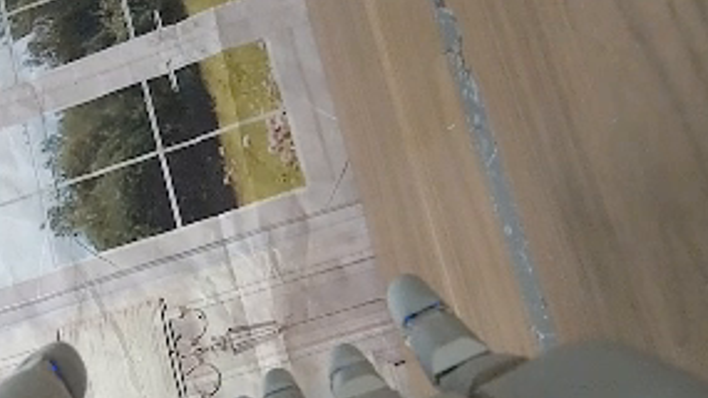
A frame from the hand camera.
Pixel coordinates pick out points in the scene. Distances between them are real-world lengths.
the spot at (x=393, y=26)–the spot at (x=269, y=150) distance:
0.209 metres.
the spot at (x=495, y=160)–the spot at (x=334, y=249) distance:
0.266 metres.
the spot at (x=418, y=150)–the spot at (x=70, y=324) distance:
0.339 metres.
